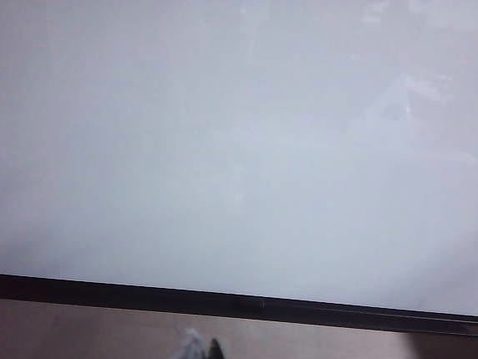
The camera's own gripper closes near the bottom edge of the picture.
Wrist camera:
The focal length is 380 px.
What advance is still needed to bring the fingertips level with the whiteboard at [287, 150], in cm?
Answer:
31.2 cm
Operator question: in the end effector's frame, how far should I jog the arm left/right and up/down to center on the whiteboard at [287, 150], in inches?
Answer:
right by 2.2 in and down by 2.6 in
